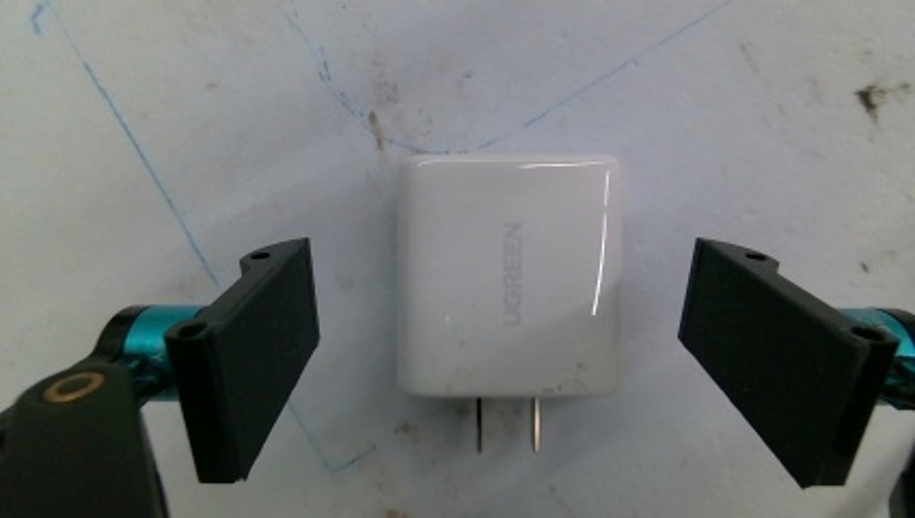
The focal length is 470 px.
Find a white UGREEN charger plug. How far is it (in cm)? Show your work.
Location: (510, 225)
Endpoints: (509, 158), (509, 396)
Apparent span = 396 - 158 = 238 px
Actual span ~ 4.7 cm
Distance from the camera = focal length * actual span / apparent span = 470 * 4.7 / 238 = 9.3 cm
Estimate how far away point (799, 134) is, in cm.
11.9
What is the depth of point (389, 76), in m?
0.122
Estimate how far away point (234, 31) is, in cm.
12.4
